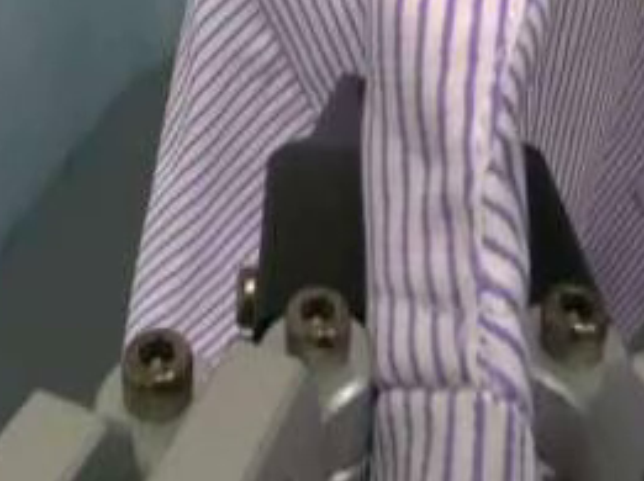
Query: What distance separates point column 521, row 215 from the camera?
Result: roughly 10.9 cm
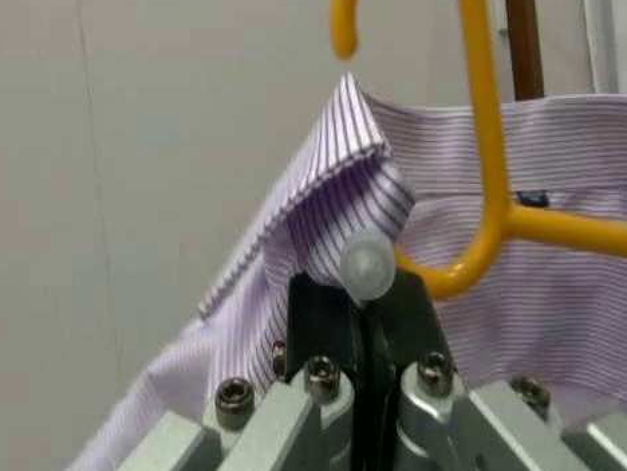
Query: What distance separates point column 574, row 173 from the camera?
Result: roughly 19.3 cm
